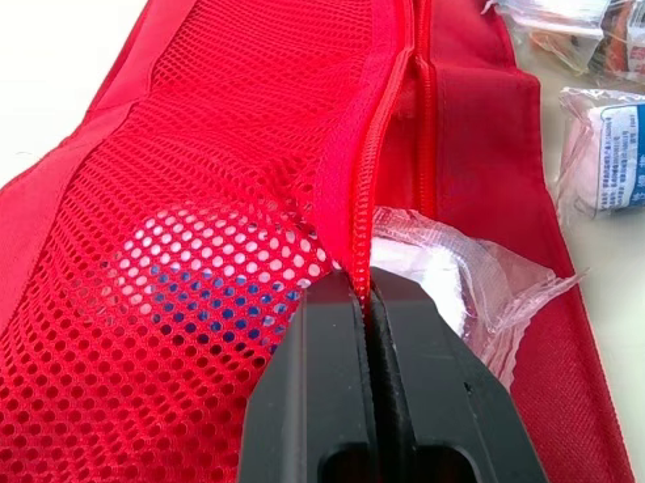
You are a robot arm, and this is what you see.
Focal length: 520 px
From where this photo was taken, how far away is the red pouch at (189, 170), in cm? Roughly 15.2 cm from the viewpoint.
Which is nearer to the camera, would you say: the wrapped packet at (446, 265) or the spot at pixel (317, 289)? The spot at pixel (317, 289) is in front.
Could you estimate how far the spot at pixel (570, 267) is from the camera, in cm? 14.7 cm, roughly.
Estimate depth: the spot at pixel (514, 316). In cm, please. Depth: 12.1 cm.
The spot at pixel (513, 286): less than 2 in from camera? No
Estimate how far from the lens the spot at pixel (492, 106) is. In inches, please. 7.0 in or so.
